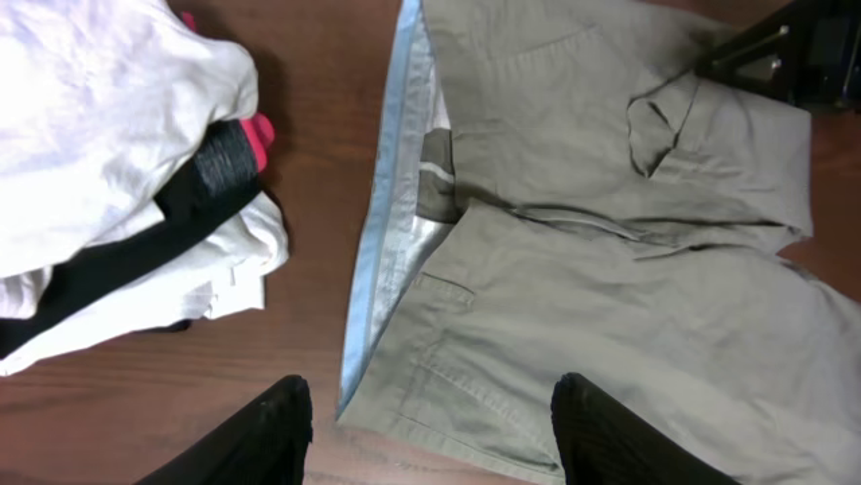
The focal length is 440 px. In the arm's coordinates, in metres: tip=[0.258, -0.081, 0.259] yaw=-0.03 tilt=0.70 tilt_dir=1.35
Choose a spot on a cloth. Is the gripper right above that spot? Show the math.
Cloth: at (117, 82)
Going straight down, the gripper lands at: (379, 356)
Offset right in the image: about -0.163 m
Offset up in the image: about 0.154 m
Image right, in the arm's axes = (cos(yaw), sin(yaw)) = (cos(-0.03), sin(-0.03)) = (1.000, -0.030)
Image up, in the arm's axes = (-sin(yaw), cos(yaw)) = (0.030, 1.000)
Move = offset right * image right + offset up * image up = -0.163 * (1.000, -0.030) + 0.154 * (0.030, 1.000) = (-0.158, 0.159) m
Target = tip + move = (0.258, -0.081) + (-0.158, 0.159) = (0.100, 0.078) m
Length of the move = sqrt((-0.158)^2 + 0.159^2) = 0.224 m
Lined up (within 0.02 m)? 0.224 >= 0.02, so no
